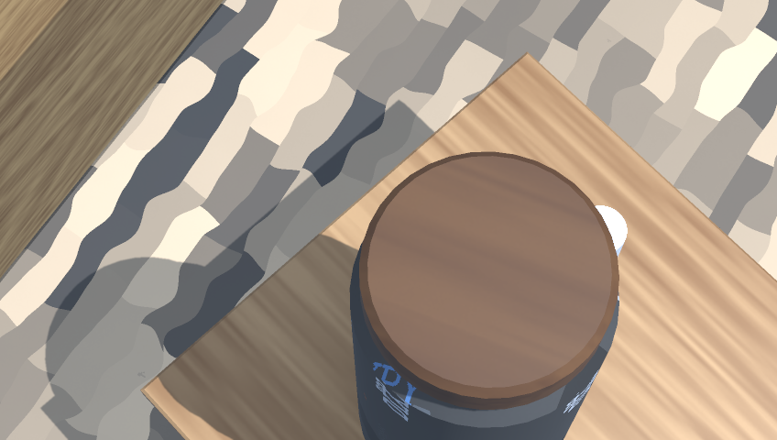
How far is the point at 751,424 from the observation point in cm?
47.1

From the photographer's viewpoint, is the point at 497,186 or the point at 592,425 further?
the point at 592,425

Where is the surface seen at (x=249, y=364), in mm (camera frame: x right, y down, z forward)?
(-45, 46, 478)

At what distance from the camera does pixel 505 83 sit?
0.513 meters

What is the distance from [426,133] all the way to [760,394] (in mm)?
205

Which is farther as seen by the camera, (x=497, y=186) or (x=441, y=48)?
(x=441, y=48)

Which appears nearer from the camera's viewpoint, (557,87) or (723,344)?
(723,344)

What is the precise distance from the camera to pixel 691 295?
0.486 meters

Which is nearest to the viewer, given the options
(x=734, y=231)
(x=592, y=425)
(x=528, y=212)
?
(x=528, y=212)

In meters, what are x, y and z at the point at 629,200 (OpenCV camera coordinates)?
(0.081, -0.007, 0.498)

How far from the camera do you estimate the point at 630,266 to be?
1.607ft

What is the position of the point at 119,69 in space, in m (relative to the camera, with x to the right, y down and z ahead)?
(-0.275, -0.154, 1.523)

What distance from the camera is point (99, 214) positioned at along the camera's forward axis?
614 millimetres

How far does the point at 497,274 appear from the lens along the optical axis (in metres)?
0.343

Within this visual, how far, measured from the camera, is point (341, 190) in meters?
0.618

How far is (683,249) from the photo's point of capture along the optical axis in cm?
49.2

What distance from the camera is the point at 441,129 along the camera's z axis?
0.507 m

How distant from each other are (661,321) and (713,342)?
0.018 meters

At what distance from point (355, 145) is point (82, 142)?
91.9cm

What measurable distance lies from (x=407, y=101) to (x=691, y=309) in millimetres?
190

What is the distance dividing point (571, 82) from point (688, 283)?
16.9 cm

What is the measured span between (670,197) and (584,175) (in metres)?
0.030

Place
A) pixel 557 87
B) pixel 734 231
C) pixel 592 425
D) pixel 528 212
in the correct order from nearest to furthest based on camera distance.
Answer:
pixel 528 212 < pixel 592 425 < pixel 557 87 < pixel 734 231
